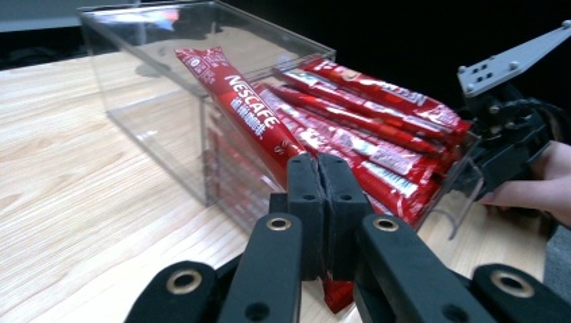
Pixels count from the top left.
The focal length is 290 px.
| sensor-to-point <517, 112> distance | 240 mm |
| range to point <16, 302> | 179 mm |
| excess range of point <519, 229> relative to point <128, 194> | 40 mm |
